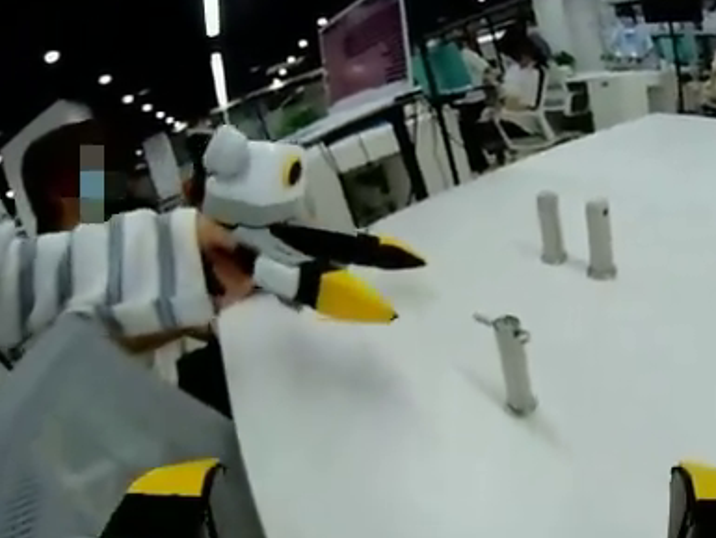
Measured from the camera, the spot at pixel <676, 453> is 12.8 centimeters away.
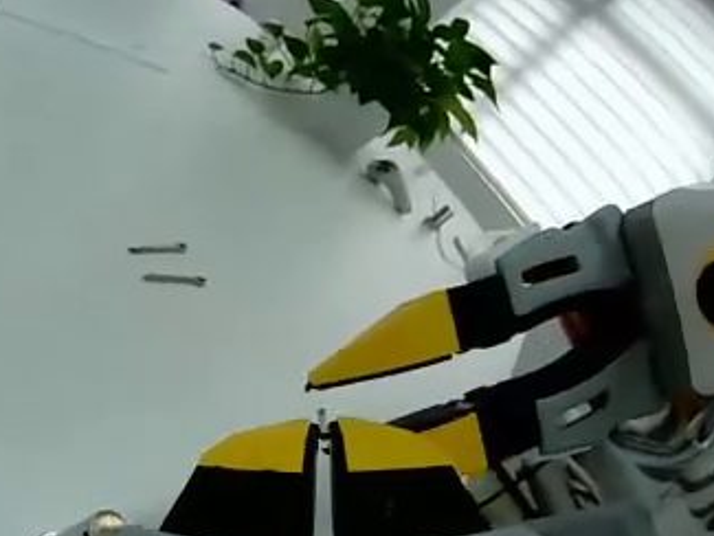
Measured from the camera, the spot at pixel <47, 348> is 18.3 centimeters away.
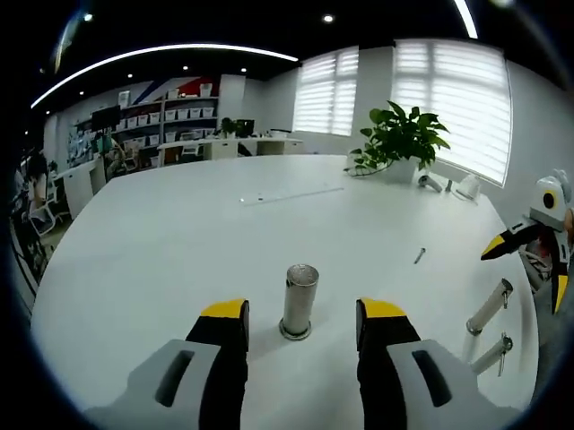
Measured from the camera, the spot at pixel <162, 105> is 304.0 centimeters away.
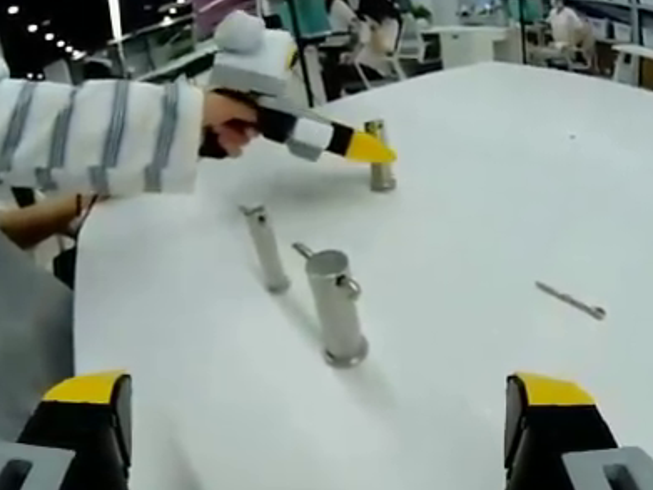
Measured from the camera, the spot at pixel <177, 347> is 21.2 centimeters away.
